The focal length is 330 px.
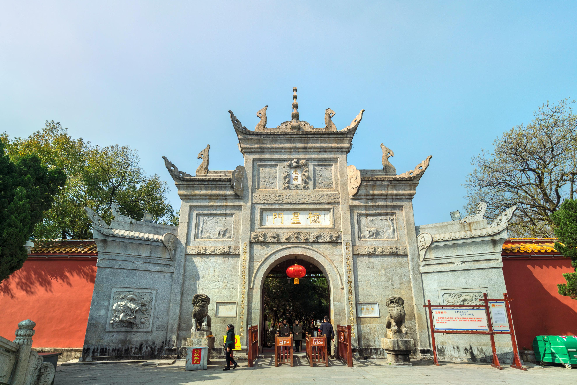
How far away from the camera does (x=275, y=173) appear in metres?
11.1

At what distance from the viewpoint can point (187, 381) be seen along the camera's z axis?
6134mm

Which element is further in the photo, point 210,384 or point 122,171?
point 122,171

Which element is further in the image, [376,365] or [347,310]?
[347,310]

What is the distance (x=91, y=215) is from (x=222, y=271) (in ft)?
13.5

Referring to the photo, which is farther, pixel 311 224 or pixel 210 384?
pixel 311 224

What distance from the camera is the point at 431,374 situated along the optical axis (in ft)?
22.7

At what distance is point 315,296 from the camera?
926 inches

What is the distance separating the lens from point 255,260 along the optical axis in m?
10.1

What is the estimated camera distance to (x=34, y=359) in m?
5.55

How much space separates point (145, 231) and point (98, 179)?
9.21 m

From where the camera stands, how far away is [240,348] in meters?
9.07

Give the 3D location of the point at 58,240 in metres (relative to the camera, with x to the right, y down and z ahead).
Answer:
(-7.76, 1.63, 11.06)

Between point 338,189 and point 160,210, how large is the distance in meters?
12.9

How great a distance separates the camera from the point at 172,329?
944 cm

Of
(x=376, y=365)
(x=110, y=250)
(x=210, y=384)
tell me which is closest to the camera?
(x=210, y=384)

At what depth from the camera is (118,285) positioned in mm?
9343

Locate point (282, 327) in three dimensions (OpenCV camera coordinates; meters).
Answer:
(-0.18, 4.43, 10.72)

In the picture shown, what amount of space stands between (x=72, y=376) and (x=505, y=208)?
17.5m

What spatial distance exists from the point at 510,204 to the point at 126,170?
20.1 m

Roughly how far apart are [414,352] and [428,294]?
1.67 metres

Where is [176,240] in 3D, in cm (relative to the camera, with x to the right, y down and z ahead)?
(-350, 152, 1029)

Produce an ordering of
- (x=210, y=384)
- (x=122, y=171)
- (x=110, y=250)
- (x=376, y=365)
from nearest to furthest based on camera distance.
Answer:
(x=210, y=384) → (x=376, y=365) → (x=110, y=250) → (x=122, y=171)
